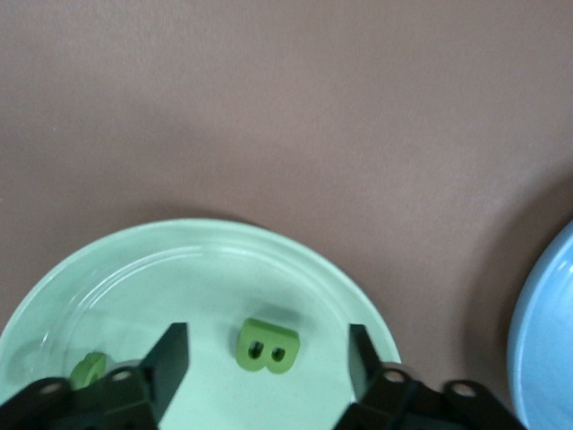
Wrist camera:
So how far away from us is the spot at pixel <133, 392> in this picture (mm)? Roughly 100 millimeters.
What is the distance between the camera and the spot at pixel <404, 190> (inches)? Looks like 7.0 inches.
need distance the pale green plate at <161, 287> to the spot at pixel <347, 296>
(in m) Around 0.093 meters, point to point.
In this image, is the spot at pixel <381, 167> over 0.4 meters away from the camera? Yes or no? No
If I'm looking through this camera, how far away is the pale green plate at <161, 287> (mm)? 176 millimeters, roughly.
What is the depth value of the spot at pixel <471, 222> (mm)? I'd say 183 millimeters.
